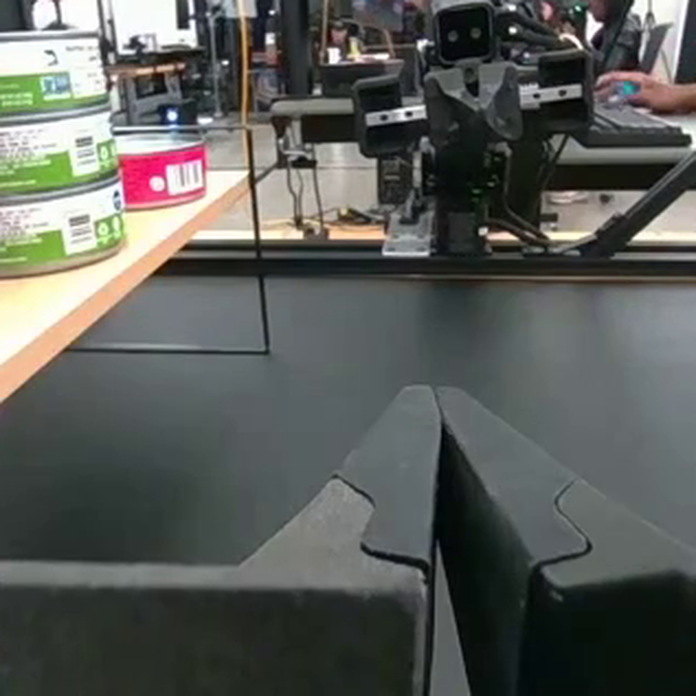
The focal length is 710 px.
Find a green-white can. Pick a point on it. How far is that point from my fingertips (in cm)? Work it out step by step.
Where the fingertips would meet: at (431, 433), depth ~ 11.0 cm
Green-white can: at (20, 236), depth ~ 29.7 cm
Forward = object depth - fingertip depth = 29.7 - 11.0 = 18.7 cm
Right of the fingertips ~ -15.5 cm
Down from the fingertips ~ -5.0 cm
Total distance = sqrt(forward**2 + right**2 + down**2) = sqrt(18.7**2 + (-15.5)**2 + (-5.0)**2) = 24.8 cm
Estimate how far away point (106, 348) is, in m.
0.609
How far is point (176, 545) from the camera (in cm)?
37.0
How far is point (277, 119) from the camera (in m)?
1.203
